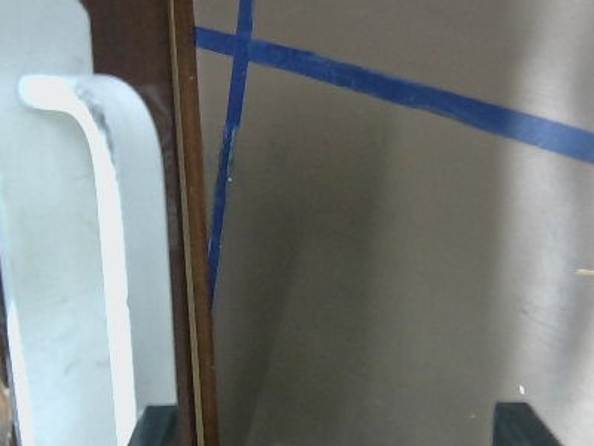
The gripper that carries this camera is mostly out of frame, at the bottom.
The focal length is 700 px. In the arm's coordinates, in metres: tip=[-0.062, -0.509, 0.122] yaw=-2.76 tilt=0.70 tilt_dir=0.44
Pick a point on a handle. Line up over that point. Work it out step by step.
Handle: pixel (73, 295)
Where the gripper would land: (545, 302)
Offset right in the image ≈ -0.055 m
Offset up in the image ≈ 0.030 m
Image right, in the arm's axes = (cos(yaw), sin(yaw)) = (cos(-2.76), sin(-2.76)) = (-0.928, -0.372)
Image up, in the arm's axes = (-sin(yaw), cos(yaw)) = (0.372, -0.928)
Move = offset right × image right + offset up × image up = -0.055 × (-0.928, -0.372) + 0.030 × (0.372, -0.928) = (0.062, -0.007) m
Target = tip + move = (-0.062, -0.509) + (0.062, -0.007) = (0.000, -0.516) m
Distance to move = √(0.062² + (-0.007)²) = 0.062 m
Lined up before moving (within 0.02 m)? 0.062 ≥ 0.02, so no
